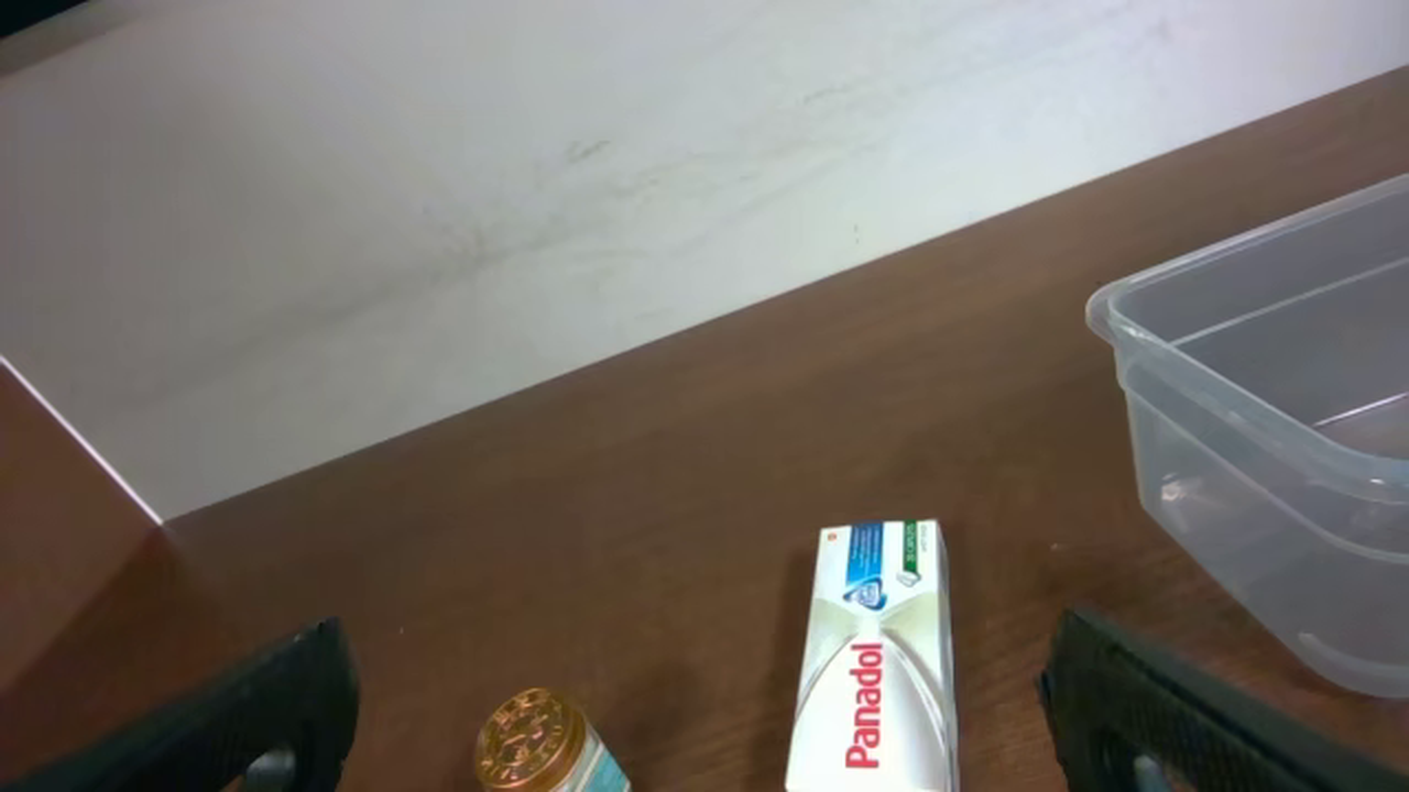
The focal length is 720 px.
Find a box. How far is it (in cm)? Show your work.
Position in the image: (872, 724)
Edges: (804, 655), (949, 655)
Size in the image = 949 − 804 = 145 px
Physical size ≈ 5.1 cm
Depth = focal length × physical size ÷ size in the image = 720 × 5.1 ÷ 145 = 25.3 cm
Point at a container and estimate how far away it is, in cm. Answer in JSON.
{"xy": [1255, 331], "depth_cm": 28.0}
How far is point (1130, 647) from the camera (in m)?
0.079
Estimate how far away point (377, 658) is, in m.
0.394
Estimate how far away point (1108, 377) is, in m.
0.382
